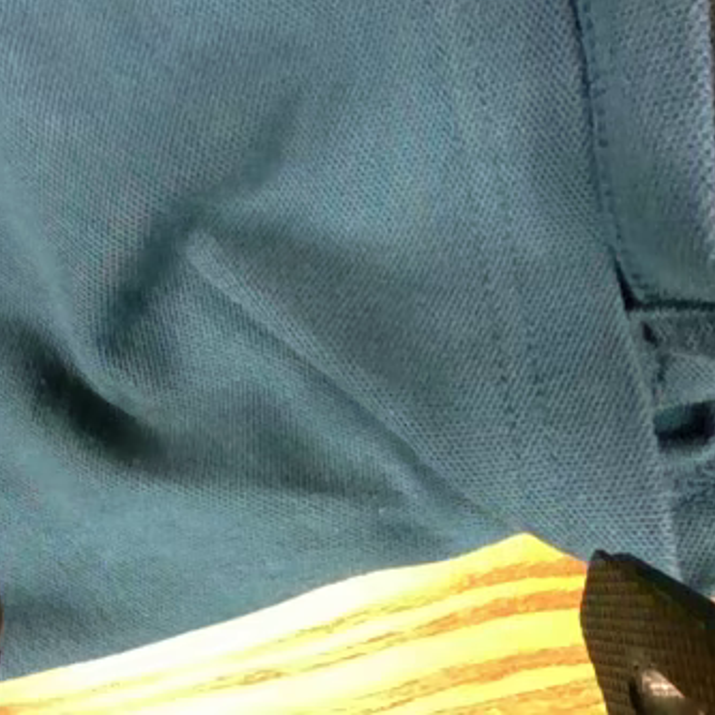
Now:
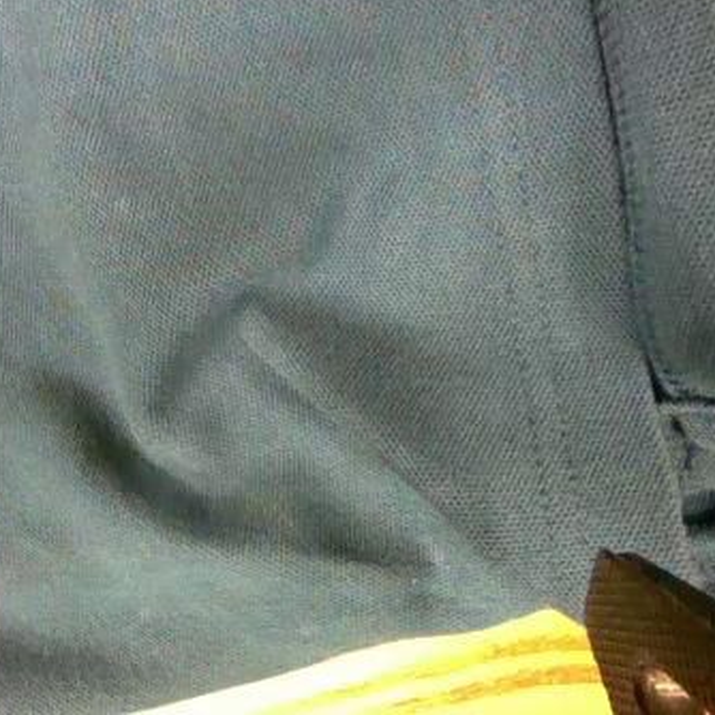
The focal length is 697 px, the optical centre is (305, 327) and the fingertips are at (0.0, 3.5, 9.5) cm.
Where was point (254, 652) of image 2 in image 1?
[221, 590]
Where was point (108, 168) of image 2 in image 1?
[35, 83]
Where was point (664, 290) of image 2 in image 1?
[629, 183]
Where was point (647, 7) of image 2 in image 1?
out of view
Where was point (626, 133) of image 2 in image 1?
[586, 14]
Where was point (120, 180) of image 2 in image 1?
[50, 96]
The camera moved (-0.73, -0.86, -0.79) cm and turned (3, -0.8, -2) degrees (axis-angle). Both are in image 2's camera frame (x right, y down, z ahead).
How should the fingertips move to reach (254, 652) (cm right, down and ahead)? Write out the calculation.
In image 1: (221, 590)
Lens distortion: small
With the camera's turn undone = (221, 590) rotated by (-3, 0.8, 2) degrees = (219, 629)
Parallax in x = 219 - 254 = -35 px
Pixels from centre = 219 - 305 = -86 px
Depth = (focal length · move right - pixels from centre · move ahead) / parallax = (697 · (-0.73) - (-86) · (-0.79)) / (-35) = (-508.81 - 67.94) / (-35) = -576.75 / (-35) = 16.5 cm
Right of the camera = (x - centre x) · depth / focal length = (254 - 305) · 16.5 / 697 = -1.2 cm
Down from the camera = (y - centre y) · depth / focal length = (652 - 327) · 16.5 / 697 = 7.7 cm
Offset = (right, down, depth) - fingertips = (-1.2, 7.7, 16.5) - (0.0, 3.5, 9.5) = (-1.2, 4.2, 7.0) cm
Would the fingertips close on that exact spot? no
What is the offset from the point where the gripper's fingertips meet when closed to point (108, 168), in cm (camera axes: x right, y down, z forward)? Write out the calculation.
In image 1: (35, 83)
Lens distortion: small
With the camera's turn undone = (35, 83) rotated by (-3, 0.8, 2) degrees = (58, 116)
Parallax in y = 116 - 168 = -52 px
Pixels from centre = 116 - 327 = -211 px
Depth = (focal length · move down - pixels from centre · move ahead) / parallax = (697 · (-0.86) - (-211) · (-0.79)) / (-52) = (-599.42 - 166.69) / (-52) = -766.11 / (-52) = 14.7 cm
Right of the camera = (x - centre x) · depth / focal length = (108 - 305) · 14.7 / 697 = -4.2 cm
Down from the camera = (y - centre y) · depth / focal length = (168 - 327) · 14.7 / 697 = -3.4 cm
Offset = (right, down, depth) - fingertips = (-4.2, -3.4, 14.7) - (0.0, 3.5, 9.5) = (-4.2, -6.9, 5.2) cm
Would the fingertips close on that exact spot? no
